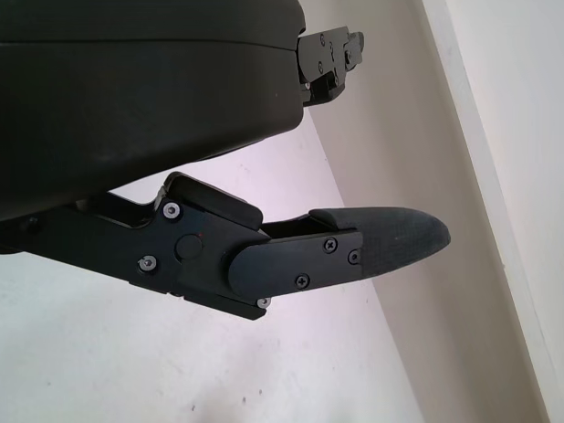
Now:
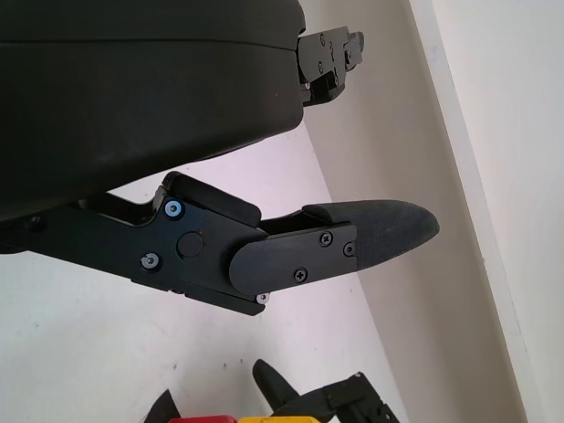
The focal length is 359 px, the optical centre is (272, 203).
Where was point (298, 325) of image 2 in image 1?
[316, 343]
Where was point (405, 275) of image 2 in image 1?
[421, 281]
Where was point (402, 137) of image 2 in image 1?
[414, 141]
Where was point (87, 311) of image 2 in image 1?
[98, 361]
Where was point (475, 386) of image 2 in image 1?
[496, 392]
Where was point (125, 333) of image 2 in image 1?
[140, 380]
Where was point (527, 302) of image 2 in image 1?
[549, 306]
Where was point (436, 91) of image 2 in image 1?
[452, 94]
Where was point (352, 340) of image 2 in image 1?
[369, 351]
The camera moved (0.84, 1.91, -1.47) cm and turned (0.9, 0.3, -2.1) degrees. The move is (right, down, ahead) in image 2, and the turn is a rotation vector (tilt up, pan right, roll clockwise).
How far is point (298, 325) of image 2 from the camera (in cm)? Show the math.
Match in image 1: (316, 343)
Lens distortion: small
With the camera's turn undone = (316, 343) rotated by (-0.9, -0.3, 2.1) degrees = (309, 351)
Parallax in y = 351 - 325 = 26 px
Pixels from centre = 351 - 203 = 148 px
Depth = (focal length · move down - pixels from centre · move ahead) / parallax = (359 · 1.91 - 148 · (-1.47)) / 26 = (685.69 - (-217.56)) / 26 = 903.25 / 26 = 34.7 cm
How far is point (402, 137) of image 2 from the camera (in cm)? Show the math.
Match in image 1: (414, 141)
Lens distortion: small
With the camera's turn undone = (414, 141) rotated by (-0.9, -0.3, 2.1) degrees = (414, 152)
Parallax in y = 152 - 137 = 15 px
Pixels from centre = 152 - 203 = -51 px
Depth = (focal length · move down - pixels from centre · move ahead) / parallax = (359 · 1.91 - (-51) · (-1.47)) / 15 = (685.69 - 74.97) / 15 = 610.72 / 15 = 40.7 cm
